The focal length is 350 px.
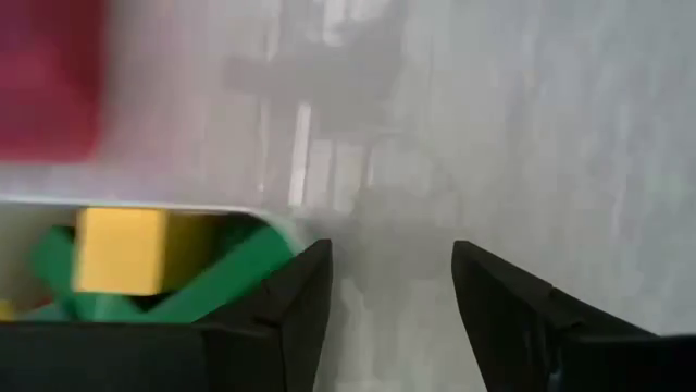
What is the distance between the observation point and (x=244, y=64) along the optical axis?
20.4 cm

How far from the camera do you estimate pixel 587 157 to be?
0.189 m

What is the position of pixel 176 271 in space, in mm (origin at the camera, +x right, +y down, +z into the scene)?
(-65, 27, 130)

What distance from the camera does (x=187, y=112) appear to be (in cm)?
20.6

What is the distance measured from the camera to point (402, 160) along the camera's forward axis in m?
0.196

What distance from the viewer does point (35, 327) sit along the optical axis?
0.120 feet

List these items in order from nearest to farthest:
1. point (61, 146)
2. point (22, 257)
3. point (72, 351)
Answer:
1. point (72, 351)
2. point (22, 257)
3. point (61, 146)

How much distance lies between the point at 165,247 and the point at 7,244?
0.077m

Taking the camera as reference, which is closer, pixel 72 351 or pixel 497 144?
pixel 72 351

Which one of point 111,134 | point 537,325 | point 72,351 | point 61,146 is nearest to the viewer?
point 72,351

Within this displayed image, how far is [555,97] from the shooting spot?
19.1cm

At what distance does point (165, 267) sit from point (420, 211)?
0.417 feet

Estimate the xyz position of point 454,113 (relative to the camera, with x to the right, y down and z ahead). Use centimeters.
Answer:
(5.7, -4.7, 19.5)

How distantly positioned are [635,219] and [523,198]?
0.060 metres

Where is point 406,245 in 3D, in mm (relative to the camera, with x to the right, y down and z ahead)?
(30, 26, 195)

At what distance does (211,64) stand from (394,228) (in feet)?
0.467

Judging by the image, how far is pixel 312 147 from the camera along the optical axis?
0.656 feet

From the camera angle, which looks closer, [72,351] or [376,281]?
[72,351]

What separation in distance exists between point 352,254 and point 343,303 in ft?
0.092

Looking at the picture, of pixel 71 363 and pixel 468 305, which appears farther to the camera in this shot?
pixel 468 305

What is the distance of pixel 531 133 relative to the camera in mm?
192

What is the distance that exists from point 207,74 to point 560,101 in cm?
20.0

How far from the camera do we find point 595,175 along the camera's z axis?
0.189m
